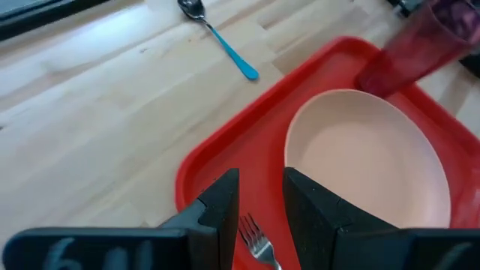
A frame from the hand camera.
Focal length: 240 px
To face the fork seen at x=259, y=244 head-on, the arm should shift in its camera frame down.
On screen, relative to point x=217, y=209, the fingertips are higher.
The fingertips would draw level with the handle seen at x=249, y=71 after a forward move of 0.306 m.
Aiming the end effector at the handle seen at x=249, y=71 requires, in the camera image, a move up.
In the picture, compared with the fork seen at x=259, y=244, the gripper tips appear higher.
